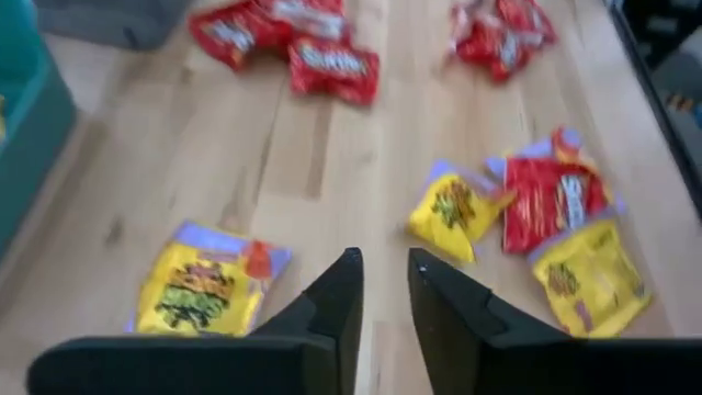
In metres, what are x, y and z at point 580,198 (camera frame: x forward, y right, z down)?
(0.255, 0.164, -0.002)

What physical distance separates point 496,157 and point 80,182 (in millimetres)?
313

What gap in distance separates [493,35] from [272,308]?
12.81 inches

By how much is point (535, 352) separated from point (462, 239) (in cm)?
19.5

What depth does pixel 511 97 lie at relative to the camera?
0.34 m

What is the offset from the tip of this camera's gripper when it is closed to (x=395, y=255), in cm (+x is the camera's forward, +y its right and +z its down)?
(13.6, 1.8, 1.8)

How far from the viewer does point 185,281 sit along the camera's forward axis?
203 mm

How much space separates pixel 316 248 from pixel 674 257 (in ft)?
0.91

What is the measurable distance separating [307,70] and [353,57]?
0.05m

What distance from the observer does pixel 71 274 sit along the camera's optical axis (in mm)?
212

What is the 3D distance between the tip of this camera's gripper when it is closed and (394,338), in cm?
12.9

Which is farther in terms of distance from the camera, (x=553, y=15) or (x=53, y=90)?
(x=553, y=15)

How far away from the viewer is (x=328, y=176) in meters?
0.27

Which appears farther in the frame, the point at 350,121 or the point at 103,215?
the point at 350,121

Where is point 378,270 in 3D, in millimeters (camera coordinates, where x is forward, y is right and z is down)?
(239, 17, 47)

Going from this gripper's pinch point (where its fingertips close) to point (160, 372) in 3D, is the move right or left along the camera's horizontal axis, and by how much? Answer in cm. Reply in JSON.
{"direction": "left", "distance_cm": 3.0}

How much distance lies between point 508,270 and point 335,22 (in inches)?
10.11

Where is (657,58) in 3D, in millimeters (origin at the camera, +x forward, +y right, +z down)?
(596, 514, -241)

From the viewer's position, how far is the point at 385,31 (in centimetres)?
35.9

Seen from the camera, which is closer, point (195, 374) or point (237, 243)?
point (195, 374)

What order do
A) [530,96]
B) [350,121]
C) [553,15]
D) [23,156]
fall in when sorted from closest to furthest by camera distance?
[23,156] < [350,121] < [530,96] < [553,15]

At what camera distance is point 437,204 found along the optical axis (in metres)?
0.24

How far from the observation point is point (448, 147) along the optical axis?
0.975 ft

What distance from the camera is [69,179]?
24.0 centimetres

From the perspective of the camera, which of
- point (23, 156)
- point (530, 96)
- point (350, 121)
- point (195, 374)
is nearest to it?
point (195, 374)

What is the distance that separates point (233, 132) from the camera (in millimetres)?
276

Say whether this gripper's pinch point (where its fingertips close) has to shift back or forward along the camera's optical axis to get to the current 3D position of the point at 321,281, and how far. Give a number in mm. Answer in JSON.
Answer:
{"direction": "back", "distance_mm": 28}
